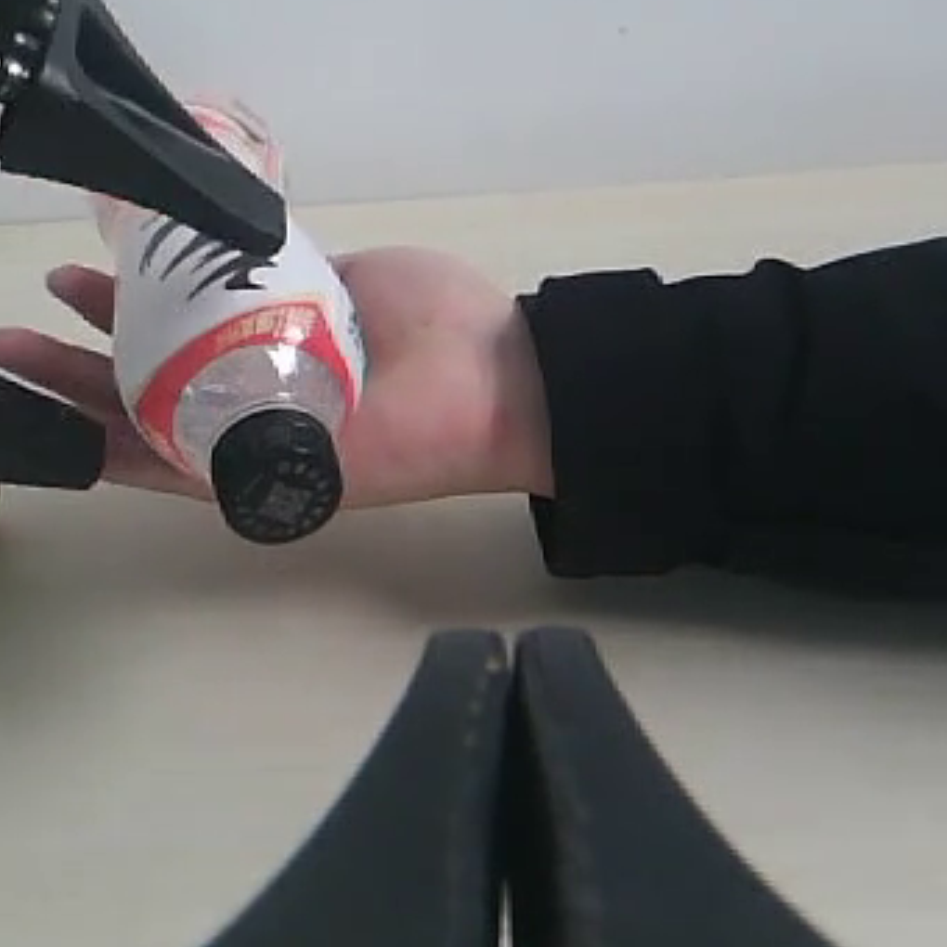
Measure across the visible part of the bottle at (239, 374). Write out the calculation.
Actual span ≈ 6.8 cm
Opposite edges: (225, 245), (259, 541)
Apparent span = √((259 - 225)² + (541 - 245)²) = 298 px
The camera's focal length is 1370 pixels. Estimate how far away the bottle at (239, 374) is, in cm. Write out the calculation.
Depth = focal length · actual span / apparent span = 1370 · 6.8 / 298 = 31.3 cm
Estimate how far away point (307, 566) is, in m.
0.446
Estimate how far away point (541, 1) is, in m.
0.655
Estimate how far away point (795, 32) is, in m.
0.668
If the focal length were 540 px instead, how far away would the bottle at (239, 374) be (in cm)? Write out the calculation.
Depth = focal length · actual span / apparent span = 540 · 6.8 / 298 = 12.3 cm
